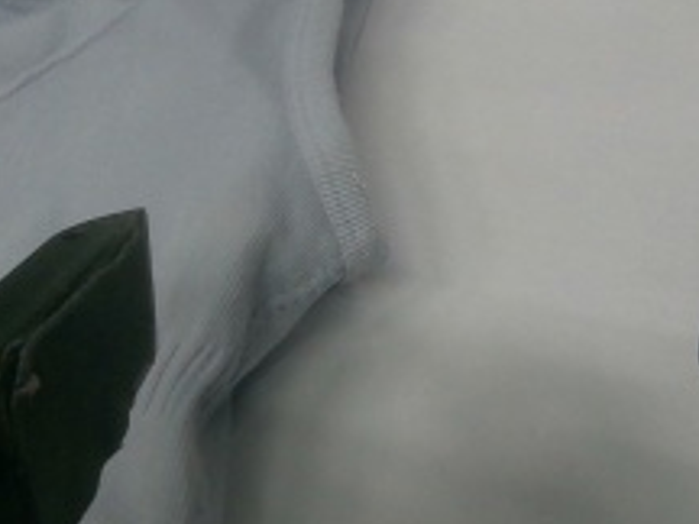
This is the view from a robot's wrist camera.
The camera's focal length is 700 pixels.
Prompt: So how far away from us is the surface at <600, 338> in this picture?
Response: 17.2 cm

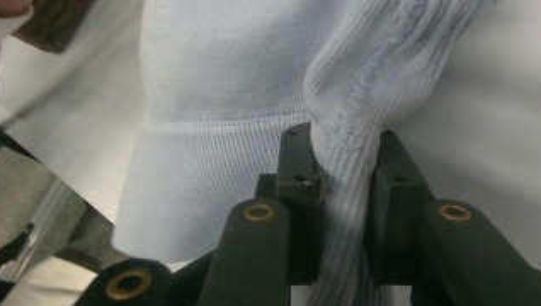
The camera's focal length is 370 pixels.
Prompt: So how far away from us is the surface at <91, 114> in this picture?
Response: 27.5 cm

